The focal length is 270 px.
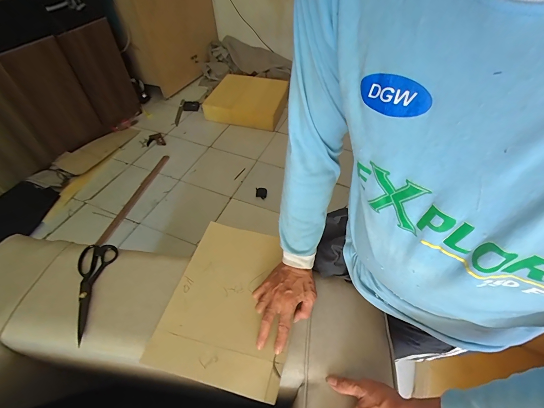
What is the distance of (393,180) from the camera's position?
9.76 inches

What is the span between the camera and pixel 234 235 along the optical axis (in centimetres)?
64.6

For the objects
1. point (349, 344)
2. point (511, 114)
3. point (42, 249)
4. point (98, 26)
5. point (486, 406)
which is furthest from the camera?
point (98, 26)

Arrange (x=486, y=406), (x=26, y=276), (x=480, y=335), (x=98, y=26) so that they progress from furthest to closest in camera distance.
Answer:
(x=98, y=26) → (x=26, y=276) → (x=480, y=335) → (x=486, y=406)

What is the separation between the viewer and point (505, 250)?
0.613ft

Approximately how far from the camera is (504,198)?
17.6cm

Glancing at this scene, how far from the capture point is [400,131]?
0.217 m

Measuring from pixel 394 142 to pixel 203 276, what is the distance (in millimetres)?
488

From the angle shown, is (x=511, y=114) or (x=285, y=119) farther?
(x=285, y=119)

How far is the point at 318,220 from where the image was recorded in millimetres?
485

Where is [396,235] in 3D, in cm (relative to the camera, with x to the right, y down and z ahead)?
(13.3, 3.4, 28.2)

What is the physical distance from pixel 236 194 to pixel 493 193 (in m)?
1.541

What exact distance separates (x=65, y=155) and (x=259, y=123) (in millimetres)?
1308

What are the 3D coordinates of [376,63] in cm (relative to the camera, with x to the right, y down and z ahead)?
(8.0, -10.7, 20.6)

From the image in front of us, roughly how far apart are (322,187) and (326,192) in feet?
0.051

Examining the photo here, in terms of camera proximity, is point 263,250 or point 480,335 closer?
point 480,335

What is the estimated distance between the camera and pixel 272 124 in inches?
86.26

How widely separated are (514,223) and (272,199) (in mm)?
1495

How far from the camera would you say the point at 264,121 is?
7.105 ft

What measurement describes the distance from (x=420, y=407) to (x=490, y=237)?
288 millimetres

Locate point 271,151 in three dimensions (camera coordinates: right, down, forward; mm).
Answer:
(-3, -385, 1977)

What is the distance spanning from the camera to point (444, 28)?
0.537 feet

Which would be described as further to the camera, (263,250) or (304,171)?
(263,250)
